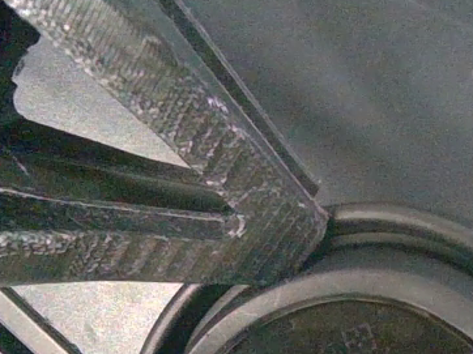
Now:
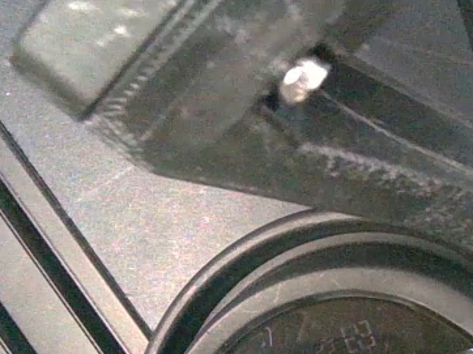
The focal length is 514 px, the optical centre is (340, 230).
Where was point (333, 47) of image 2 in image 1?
moved
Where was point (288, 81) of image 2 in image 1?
out of view
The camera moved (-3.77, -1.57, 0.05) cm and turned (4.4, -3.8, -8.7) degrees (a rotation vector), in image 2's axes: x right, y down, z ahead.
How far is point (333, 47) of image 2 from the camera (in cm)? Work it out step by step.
Match in image 1: it moved, so can't triangulate
Estimated depth ≈ 5.3 cm
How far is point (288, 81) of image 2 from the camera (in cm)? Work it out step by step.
Match in image 1: out of view, so can't triangulate
Estimated depth ≈ 5.4 cm
